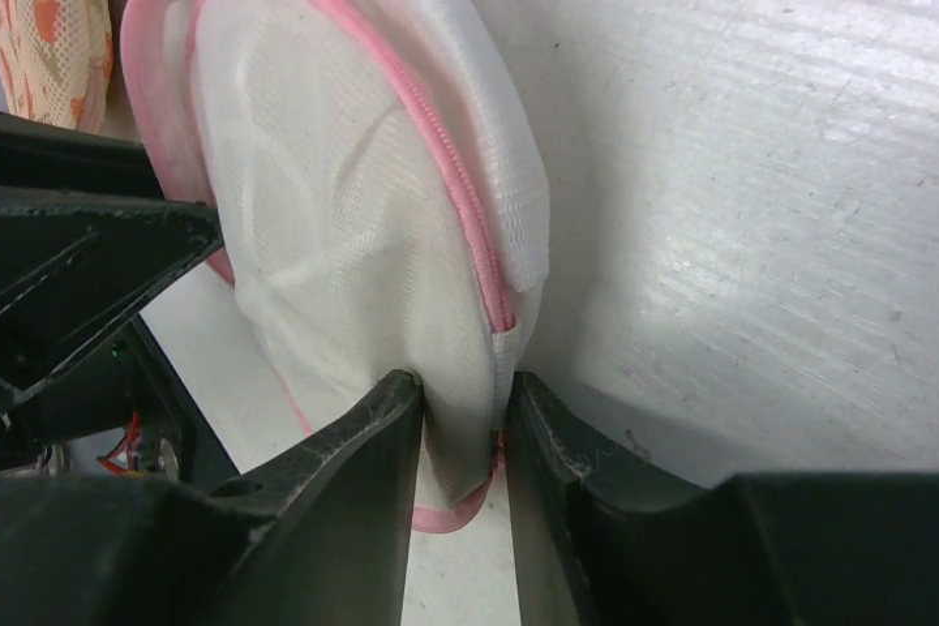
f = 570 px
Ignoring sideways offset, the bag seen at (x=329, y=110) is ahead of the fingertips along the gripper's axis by 3.4 centimetres.
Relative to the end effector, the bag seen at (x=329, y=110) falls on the left.
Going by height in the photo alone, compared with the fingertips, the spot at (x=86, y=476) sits lower.
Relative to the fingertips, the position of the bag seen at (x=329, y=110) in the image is higher.
